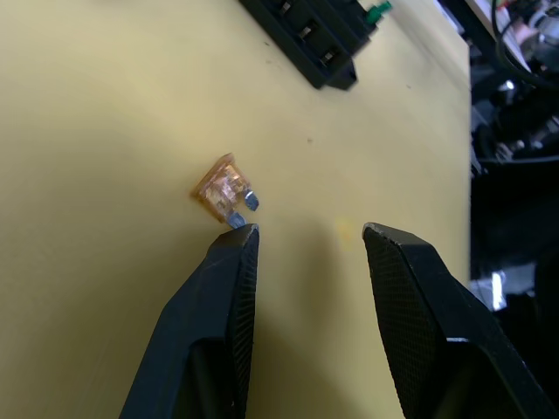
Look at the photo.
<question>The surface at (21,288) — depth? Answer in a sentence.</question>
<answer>The camera depth at the surface at (21,288) is 7.2 cm.</answer>
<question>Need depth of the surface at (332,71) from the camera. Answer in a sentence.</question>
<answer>From the look of it, the surface at (332,71) is 17.4 cm from the camera.</answer>
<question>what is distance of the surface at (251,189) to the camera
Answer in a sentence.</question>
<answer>The camera sees the surface at (251,189) at a depth of 11.4 cm.</answer>
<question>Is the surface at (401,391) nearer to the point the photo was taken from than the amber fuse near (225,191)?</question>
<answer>Yes</answer>
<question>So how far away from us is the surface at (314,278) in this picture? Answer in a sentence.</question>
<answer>The camera sees the surface at (314,278) at a depth of 11.1 cm.</answer>
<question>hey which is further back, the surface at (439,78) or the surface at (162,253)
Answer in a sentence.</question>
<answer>Looking at the surface at (439,78) and the surface at (162,253), the one further back is the surface at (439,78).</answer>
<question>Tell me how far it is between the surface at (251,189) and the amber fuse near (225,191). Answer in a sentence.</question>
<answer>Between the surface at (251,189) and the amber fuse near (225,191), the distance is 1.1 cm.</answer>
